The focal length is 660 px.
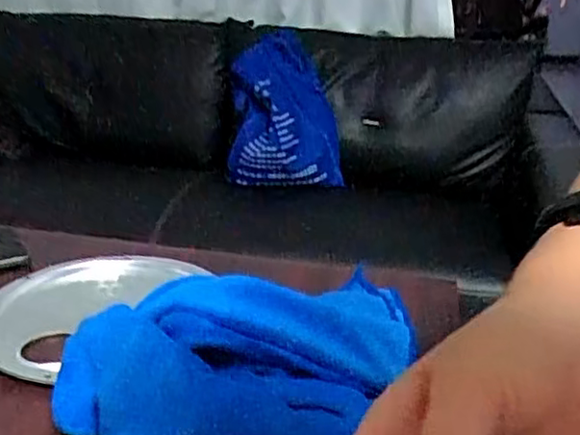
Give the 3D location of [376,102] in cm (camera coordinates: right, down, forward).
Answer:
(23.2, -30.8, 175.9)

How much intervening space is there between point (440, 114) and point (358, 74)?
30.8 centimetres

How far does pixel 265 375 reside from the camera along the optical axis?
1.194 feet

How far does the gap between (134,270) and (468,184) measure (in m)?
1.398

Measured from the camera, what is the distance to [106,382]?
0.357 m

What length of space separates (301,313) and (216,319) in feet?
0.172

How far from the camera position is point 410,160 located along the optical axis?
191.6cm

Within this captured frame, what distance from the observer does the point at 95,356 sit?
0.373 metres

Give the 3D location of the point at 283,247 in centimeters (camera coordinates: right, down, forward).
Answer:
(-2.0, 9.3, 201.5)

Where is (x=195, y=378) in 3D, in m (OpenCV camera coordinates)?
(-0.050, 0.085, 0.349)

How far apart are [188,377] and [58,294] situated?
8.98 inches

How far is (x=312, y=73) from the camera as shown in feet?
5.400

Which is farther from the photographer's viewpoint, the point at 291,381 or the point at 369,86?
the point at 369,86

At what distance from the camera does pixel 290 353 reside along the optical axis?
1.229 ft

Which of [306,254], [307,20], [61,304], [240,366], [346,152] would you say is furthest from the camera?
[307,20]

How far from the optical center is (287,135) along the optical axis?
1.611 metres

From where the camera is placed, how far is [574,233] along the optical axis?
0.951 feet

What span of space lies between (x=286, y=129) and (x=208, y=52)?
27.3 cm

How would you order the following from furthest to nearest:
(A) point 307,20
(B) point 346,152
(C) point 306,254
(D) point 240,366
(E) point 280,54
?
(A) point 307,20 > (C) point 306,254 > (B) point 346,152 > (E) point 280,54 > (D) point 240,366

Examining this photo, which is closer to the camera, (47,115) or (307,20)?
(47,115)

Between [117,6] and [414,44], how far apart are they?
48.90 inches

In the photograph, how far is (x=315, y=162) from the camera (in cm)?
162.9
